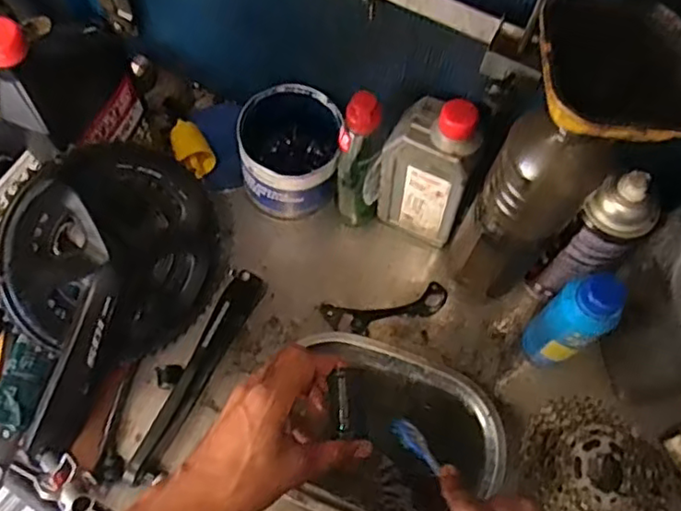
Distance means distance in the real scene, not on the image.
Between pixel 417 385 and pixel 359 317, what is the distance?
0.087m

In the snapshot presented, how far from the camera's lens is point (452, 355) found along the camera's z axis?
0.597 meters

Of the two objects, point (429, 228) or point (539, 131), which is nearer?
point (539, 131)

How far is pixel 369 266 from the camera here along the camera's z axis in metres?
0.636

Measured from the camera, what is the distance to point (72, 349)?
1.699 feet

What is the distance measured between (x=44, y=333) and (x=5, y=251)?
7.6 cm

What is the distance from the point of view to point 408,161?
0.536 metres

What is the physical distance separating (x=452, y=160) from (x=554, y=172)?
0.336 feet

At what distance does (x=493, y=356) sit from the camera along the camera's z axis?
60.1 centimetres

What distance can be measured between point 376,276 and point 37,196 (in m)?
0.315

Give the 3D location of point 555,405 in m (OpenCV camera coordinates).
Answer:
(0.204, 0.142, 0.581)

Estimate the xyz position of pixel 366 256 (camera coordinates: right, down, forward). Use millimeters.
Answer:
(27, 1, 642)

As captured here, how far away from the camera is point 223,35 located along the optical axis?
0.644 metres

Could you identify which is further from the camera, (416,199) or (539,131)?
(416,199)

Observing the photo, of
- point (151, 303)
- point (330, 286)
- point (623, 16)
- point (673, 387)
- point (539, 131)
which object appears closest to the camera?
point (623, 16)

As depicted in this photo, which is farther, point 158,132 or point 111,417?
point 158,132

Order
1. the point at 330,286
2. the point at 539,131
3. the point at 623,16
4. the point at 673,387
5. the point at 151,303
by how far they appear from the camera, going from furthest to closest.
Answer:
1. the point at 330,286
2. the point at 151,303
3. the point at 673,387
4. the point at 539,131
5. the point at 623,16

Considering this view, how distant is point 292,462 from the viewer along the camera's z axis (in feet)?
1.408

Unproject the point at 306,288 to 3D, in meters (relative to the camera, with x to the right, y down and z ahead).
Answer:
(-0.034, 0.033, 0.625)

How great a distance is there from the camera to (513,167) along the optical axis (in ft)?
1.427

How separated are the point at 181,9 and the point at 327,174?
23.2 cm

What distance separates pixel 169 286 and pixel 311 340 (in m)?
0.142

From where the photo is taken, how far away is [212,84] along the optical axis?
71.5 cm
